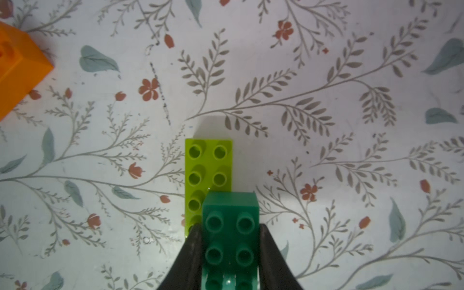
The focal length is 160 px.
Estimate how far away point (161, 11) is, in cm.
12.2
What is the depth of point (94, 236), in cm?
13.4
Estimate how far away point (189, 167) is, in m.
0.107
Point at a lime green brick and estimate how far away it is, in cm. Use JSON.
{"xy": [208, 154], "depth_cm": 10.6}
